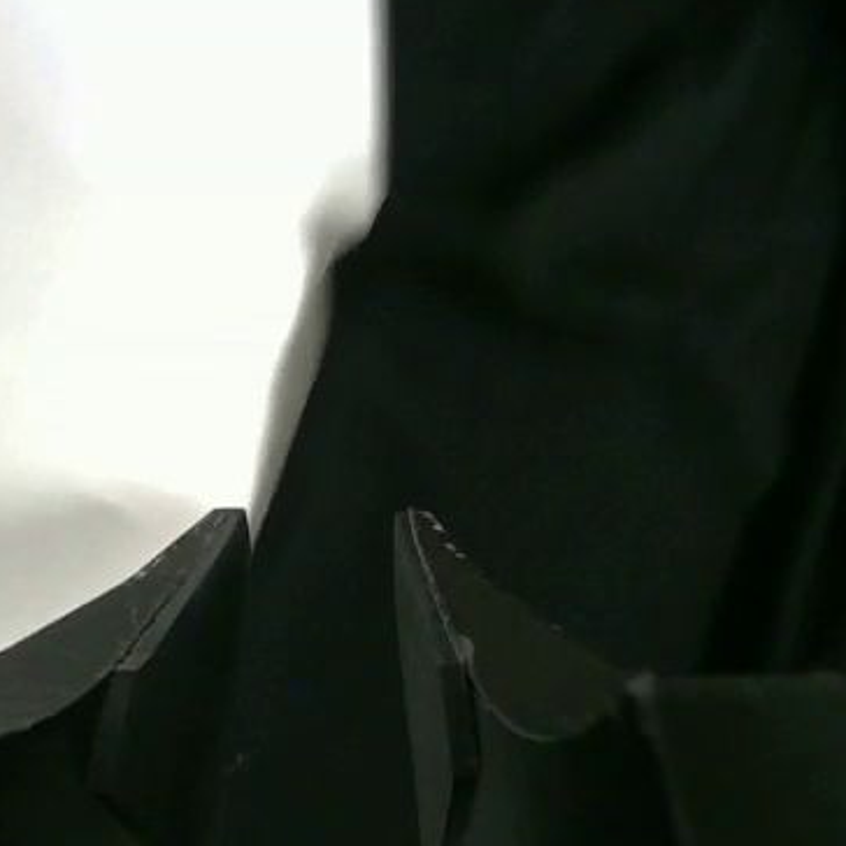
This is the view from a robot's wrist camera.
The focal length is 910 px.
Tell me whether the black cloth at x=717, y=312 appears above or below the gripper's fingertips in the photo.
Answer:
above
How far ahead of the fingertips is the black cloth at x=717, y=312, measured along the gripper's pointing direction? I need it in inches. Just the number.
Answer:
3.9
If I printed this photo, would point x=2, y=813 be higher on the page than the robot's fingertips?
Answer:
no
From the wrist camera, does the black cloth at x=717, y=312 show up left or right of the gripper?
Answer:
right
